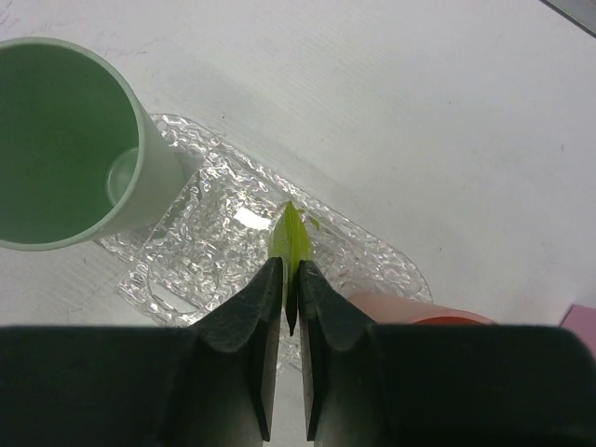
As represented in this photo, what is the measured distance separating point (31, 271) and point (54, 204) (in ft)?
0.336

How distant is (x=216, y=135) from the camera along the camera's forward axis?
0.917ft

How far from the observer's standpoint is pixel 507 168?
0.954 feet

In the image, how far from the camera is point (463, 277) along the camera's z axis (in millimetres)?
288

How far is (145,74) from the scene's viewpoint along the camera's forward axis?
0.912 feet

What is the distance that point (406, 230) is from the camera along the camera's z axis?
286 mm

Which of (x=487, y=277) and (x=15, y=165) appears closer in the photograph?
(x=15, y=165)

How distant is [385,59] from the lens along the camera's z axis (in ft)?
0.943

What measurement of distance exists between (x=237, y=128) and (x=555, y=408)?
0.274 meters

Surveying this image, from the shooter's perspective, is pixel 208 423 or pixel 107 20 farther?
pixel 107 20

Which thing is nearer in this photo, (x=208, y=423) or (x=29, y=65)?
(x=208, y=423)

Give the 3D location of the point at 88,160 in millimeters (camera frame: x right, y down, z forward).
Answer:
(-139, -41, 244)

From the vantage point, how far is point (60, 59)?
0.154 m

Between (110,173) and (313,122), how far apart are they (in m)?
0.157

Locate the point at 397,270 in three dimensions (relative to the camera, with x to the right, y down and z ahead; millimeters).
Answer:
(78, 37, 284)

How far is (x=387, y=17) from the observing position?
288 millimetres

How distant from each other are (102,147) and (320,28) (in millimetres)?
185
